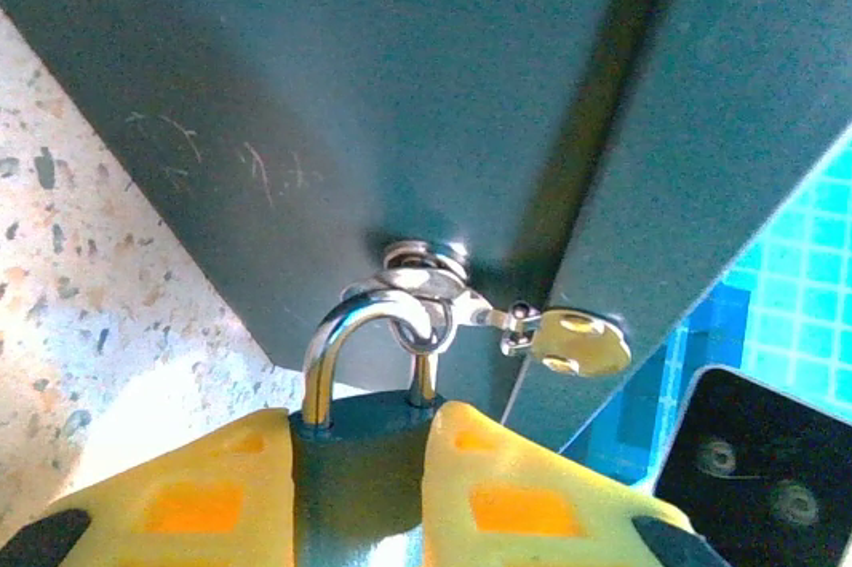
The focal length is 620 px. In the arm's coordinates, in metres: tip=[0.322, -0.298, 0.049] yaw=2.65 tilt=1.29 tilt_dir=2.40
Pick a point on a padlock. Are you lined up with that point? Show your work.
Padlock: at (360, 444)
Going straight down, the gripper lands at: (136, 382)
Offset right in the picture ≈ -0.007 m, after correcting for the viewing angle (in raw pixels, the point is right of the landing spot)
Offset up in the picture ≈ 0.013 m, after correcting for the viewing angle (in raw pixels, the point is below the landing spot)
Picture right, in the arm's axes = (cos(yaw), sin(yaw)) = (cos(2.65), sin(2.65)) = (-0.882, 0.472)
Picture up, in the arm's axes = (-sin(yaw), cos(yaw)) = (-0.472, -0.882)
Move = offset right × picture right + offset up × picture up = -0.007 × (-0.882, 0.472) + 0.013 × (-0.472, -0.882) = (0.000, -0.015) m
Target = tip + move = (0.322, -0.298) + (0.000, -0.015) = (0.322, -0.313) m
Length of the move = √(0.000² + (-0.015)²) = 0.015 m
Lined up (within 0.02 m)? 0.015 < 0.02, so yes
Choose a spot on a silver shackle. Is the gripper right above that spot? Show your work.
Silver shackle: at (382, 304)
Going straight down, the gripper lands at: (136, 382)
Offset right in the picture ≈ 0.005 m
Offset up in the picture ≈ 0.027 m
Picture right, in the arm's axes = (cos(yaw), sin(yaw)) = (cos(2.65), sin(2.65)) = (-0.882, 0.472)
Picture up, in the arm's axes = (-sin(yaw), cos(yaw)) = (-0.472, -0.882)
Move = offset right × picture right + offset up × picture up = 0.005 × (-0.882, 0.472) + 0.027 × (-0.472, -0.882) = (-0.017, -0.021) m
Target = tip + move = (0.322, -0.298) + (-0.017, -0.021) = (0.305, -0.319) m
Length of the move = √((-0.017)² + (-0.021)²) = 0.027 m
Lined up (within 0.02 m)? 0.027 ≥ 0.02, so no
